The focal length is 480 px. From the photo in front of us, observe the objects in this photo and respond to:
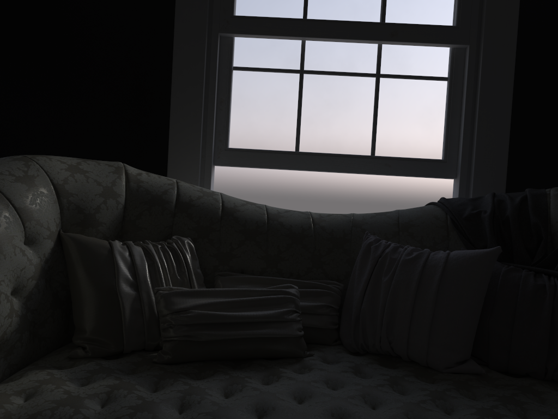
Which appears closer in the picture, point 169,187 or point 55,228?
point 55,228

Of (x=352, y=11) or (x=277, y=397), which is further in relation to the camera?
(x=352, y=11)

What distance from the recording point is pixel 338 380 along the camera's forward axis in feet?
5.03

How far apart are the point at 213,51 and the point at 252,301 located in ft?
5.14

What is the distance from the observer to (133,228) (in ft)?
6.67

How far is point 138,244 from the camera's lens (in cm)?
192

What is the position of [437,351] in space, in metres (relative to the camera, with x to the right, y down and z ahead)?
(0.54, 0.45, 1.65)

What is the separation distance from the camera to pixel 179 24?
2.63m

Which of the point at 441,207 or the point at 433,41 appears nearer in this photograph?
the point at 441,207

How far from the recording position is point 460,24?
103 inches

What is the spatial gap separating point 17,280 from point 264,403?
89 centimetres

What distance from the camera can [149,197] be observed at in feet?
6.80

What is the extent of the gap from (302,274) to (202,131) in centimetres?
107

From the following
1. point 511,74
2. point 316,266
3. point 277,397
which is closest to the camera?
point 277,397

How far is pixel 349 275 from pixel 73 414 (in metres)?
1.20

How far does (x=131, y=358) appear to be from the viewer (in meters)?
1.60

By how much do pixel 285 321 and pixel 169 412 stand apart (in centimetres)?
55

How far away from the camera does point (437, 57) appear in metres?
2.70

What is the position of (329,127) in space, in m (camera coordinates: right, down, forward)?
(0.29, -0.52, 2.73)

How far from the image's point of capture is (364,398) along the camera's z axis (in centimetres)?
140

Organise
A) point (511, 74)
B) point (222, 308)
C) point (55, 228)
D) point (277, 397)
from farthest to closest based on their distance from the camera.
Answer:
point (511, 74), point (55, 228), point (222, 308), point (277, 397)

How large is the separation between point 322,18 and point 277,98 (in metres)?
0.49

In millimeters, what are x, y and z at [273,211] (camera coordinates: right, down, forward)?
(-24, -33, 2225)
